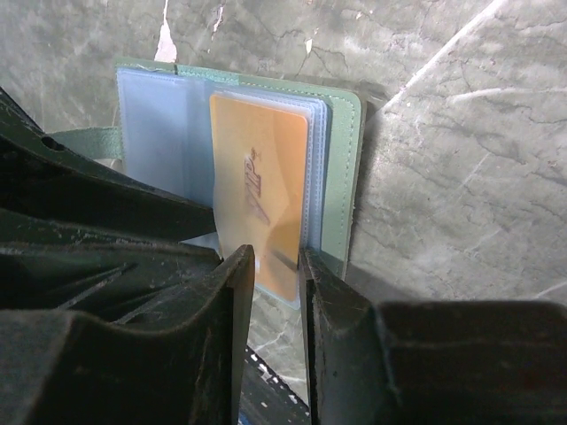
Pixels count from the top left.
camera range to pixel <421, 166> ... 11.6 centimetres.
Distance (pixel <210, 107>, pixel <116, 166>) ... 12.3 centimetres.
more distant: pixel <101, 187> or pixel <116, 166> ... Pixel <116, 166>.
